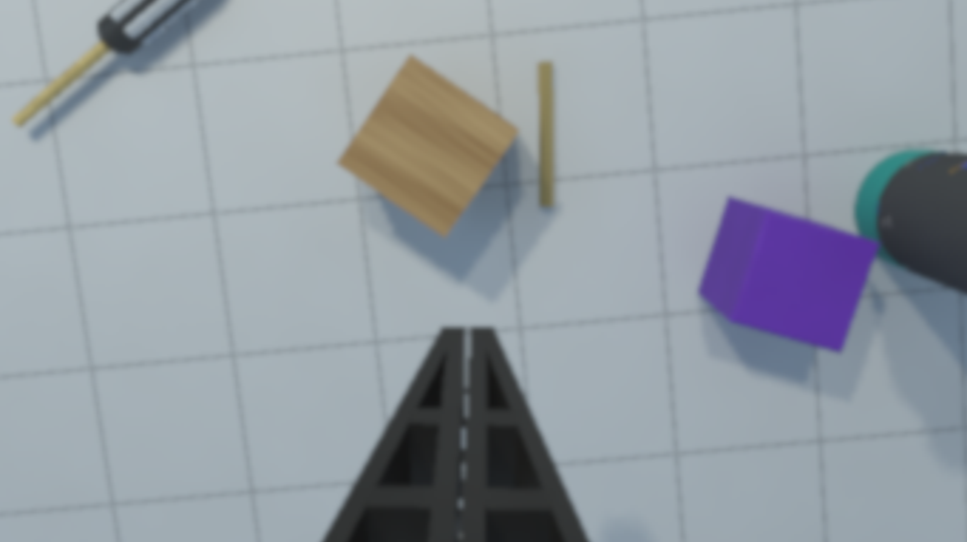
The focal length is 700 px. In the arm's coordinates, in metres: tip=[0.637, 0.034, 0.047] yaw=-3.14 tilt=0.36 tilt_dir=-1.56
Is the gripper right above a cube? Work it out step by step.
Cube: at (426, 146)
Where the gripper would land: (476, 246)
Error right in the picture ≈ -0.015 m
Error up in the picture ≈ 0.040 m
Picture right, in the arm's axes = (cos(yaw), sin(yaw)) = (cos(-3.14), sin(-3.14)) = (-1.000, -0.002)
Picture up, in the arm's axes = (-sin(yaw), cos(yaw)) = (0.002, -1.000)
Move = error right * picture right + error up * picture up = -0.015 * (-1.000, -0.002) + 0.040 * (0.002, -1.000) = (0.015, -0.040) m
Goal = tip + move = (0.637, 0.034) + (0.015, -0.040) = (0.652, -0.006) m
Length of the move = sqrt(0.015^2 + (-0.040)^2) = 0.043 m
Lined up (within 0.02 m)? 0.043 >= 0.02, so no
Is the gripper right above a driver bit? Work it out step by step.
Driver bit: at (545, 137)
Where the gripper would land: (476, 246)
Error right in the picture ≈ 0.025 m
Error up in the picture ≈ 0.042 m
Picture right, in the arm's axes = (cos(yaw), sin(yaw)) = (cos(-3.14), sin(-3.14)) = (-1.000, -0.002)
Picture up, in the arm's axes = (-sin(yaw), cos(yaw)) = (0.002, -1.000)
Move = error right * picture right + error up * picture up = 0.025 * (-1.000, -0.002) + 0.042 * (0.002, -1.000) = (-0.025, -0.042) m
Goal = tip + move = (0.637, 0.034) + (-0.025, -0.042) = (0.612, -0.008) m
Length of the move = sqrt((-0.025)^2 + (-0.042)^2) = 0.049 m
Lined up (within 0.02 m)? 0.049 >= 0.02, so no
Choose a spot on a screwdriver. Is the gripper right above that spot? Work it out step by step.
Screwdriver: at (137, 18)
Where the gripper would land: (476, 246)
Error right in the picture ≈ -0.117 m
Error up in the picture ≈ 0.081 m
Picture right, in the arm's axes = (cos(yaw), sin(yaw)) = (cos(-3.14), sin(-3.14)) = (-1.000, -0.002)
Picture up, in the arm's axes = (-sin(yaw), cos(yaw)) = (0.002, -1.000)
Move = error right * picture right + error up * picture up = -0.117 * (-1.000, -0.002) + 0.081 * (0.002, -1.000) = (0.117, -0.081) m
Goal = tip + move = (0.637, 0.034) + (0.117, -0.081) = (0.754, -0.047) m
Length of the move = sqrt(0.117^2 + (-0.081)^2) = 0.142 m
Lined up (within 0.02 m)? 0.142 >= 0.02, so no
